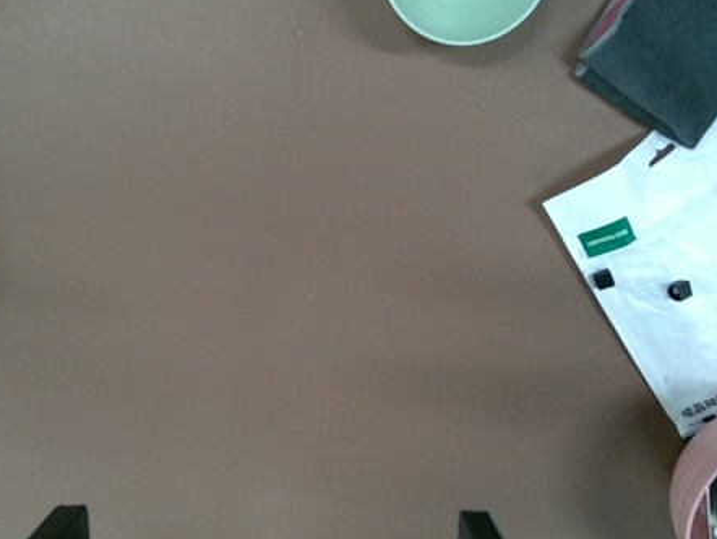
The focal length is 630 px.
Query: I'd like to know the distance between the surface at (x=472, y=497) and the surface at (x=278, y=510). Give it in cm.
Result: ~19.0cm
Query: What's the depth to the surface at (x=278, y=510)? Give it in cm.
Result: ~60.4cm
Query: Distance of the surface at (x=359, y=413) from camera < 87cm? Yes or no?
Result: Yes
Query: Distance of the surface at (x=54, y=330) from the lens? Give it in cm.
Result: ~55.1cm
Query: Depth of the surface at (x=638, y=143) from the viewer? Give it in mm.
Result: ~524mm
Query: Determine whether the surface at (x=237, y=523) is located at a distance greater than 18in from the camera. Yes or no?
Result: Yes
